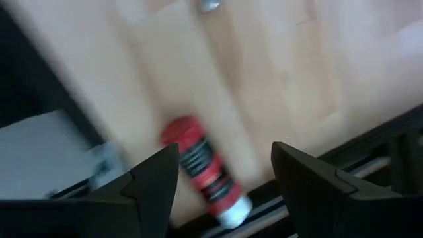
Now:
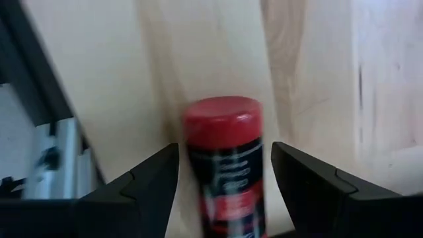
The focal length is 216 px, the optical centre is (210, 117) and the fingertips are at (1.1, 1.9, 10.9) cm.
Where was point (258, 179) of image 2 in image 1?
[213, 157]
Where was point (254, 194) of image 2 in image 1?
[215, 165]
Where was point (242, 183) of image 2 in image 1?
[204, 164]
